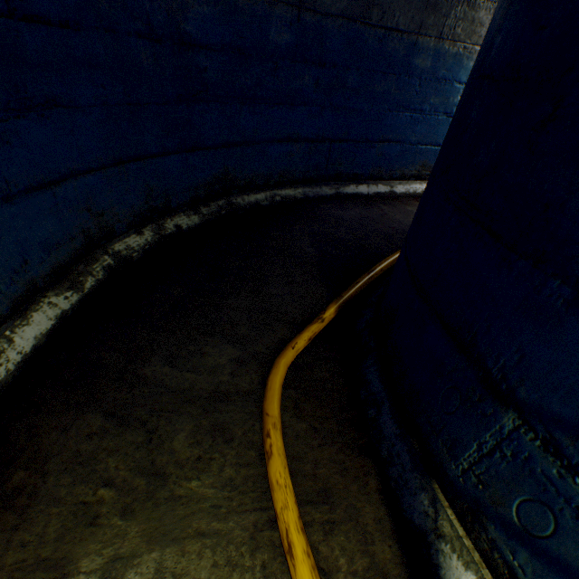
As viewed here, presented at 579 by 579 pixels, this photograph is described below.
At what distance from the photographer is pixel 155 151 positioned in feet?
6.73

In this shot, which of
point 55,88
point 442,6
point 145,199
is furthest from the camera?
point 442,6

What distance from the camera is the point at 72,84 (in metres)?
1.46

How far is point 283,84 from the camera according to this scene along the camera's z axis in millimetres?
2588

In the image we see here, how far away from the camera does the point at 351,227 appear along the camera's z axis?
2920 mm

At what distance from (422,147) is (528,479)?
12.8ft

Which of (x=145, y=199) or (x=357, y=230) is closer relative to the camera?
(x=145, y=199)

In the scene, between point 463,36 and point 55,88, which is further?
point 463,36

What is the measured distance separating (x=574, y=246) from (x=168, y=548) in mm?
1329

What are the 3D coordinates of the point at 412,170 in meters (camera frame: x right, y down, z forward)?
(1.62, -1.57, 3.82)

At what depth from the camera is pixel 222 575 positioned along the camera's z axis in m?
0.86

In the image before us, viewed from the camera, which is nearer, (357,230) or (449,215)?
(449,215)

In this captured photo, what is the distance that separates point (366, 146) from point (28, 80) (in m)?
3.04

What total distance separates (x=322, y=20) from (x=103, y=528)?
3523 millimetres

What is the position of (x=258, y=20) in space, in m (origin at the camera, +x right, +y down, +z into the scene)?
(-0.24, -2.04, 2.20)

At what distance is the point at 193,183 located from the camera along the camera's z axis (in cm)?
246

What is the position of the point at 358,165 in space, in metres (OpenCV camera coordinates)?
(0.83, -1.50, 3.49)

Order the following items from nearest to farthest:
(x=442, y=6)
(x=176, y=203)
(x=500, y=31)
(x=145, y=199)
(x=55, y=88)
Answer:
(x=500, y=31), (x=55, y=88), (x=145, y=199), (x=176, y=203), (x=442, y=6)

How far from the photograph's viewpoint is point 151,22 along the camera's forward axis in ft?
5.62

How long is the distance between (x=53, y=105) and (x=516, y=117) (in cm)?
189

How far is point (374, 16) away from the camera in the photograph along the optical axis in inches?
104

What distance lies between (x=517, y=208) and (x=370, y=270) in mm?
1511

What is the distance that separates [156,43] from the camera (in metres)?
1.78
